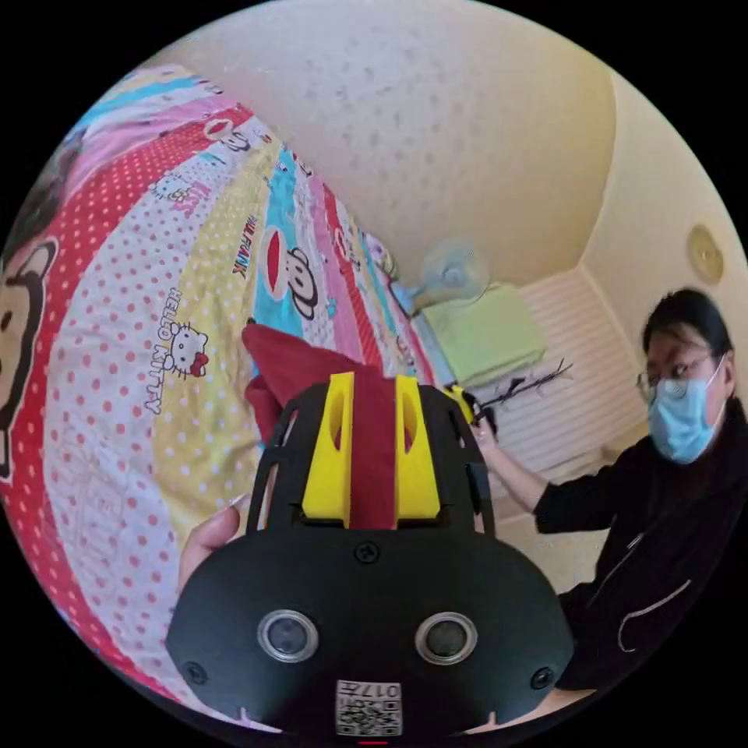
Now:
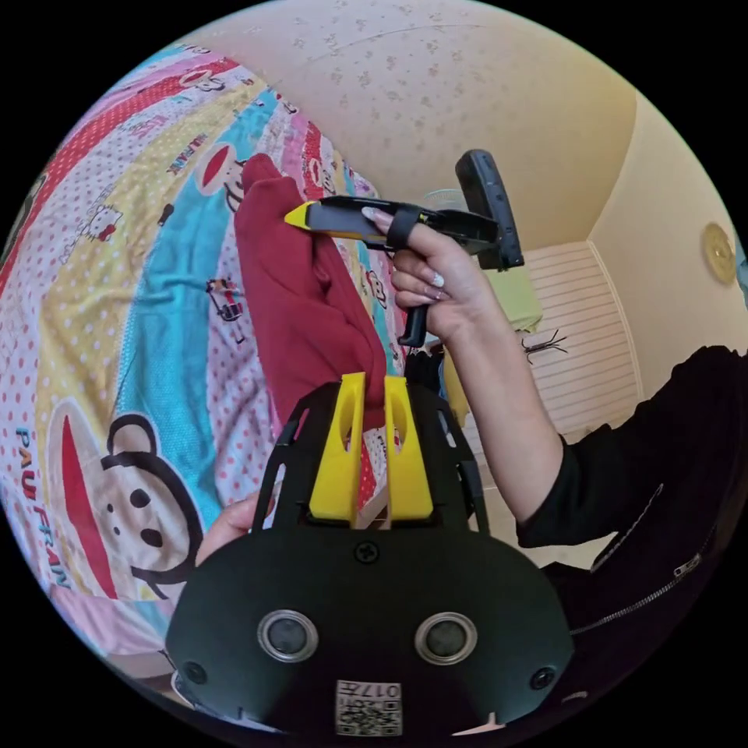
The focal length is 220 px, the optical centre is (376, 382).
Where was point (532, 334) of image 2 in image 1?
[539, 365]
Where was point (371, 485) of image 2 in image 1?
hidden
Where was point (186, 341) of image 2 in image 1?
hidden
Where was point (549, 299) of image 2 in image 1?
[551, 329]
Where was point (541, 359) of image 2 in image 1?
[551, 388]
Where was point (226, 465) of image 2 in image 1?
hidden
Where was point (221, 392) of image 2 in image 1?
hidden
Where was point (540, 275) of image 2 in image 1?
[539, 308]
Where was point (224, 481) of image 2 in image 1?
hidden
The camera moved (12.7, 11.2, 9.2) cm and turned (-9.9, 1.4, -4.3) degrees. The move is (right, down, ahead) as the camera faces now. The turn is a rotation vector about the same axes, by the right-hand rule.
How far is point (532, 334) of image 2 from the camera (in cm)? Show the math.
Same point in image 1: (539, 365)
Lens distortion: too large to triangulate
Depth by eye ~ 205.3 cm
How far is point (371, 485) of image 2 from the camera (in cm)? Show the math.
Same point in image 1: hidden, so can't triangulate
Depth by eye ~ 47.2 cm
